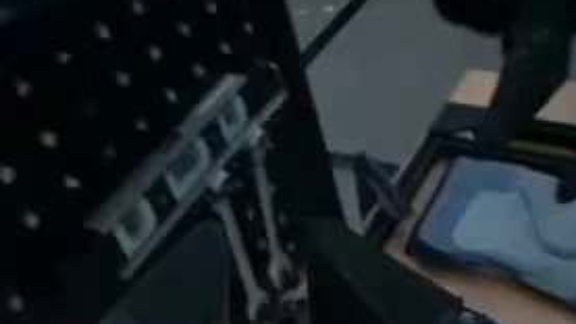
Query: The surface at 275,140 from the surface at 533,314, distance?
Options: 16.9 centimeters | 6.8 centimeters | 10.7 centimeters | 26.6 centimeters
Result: 26.6 centimeters
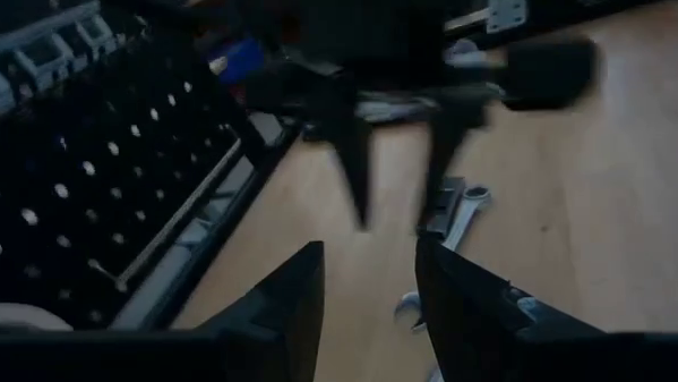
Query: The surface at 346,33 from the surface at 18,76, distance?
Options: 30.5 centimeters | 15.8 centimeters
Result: 30.5 centimeters
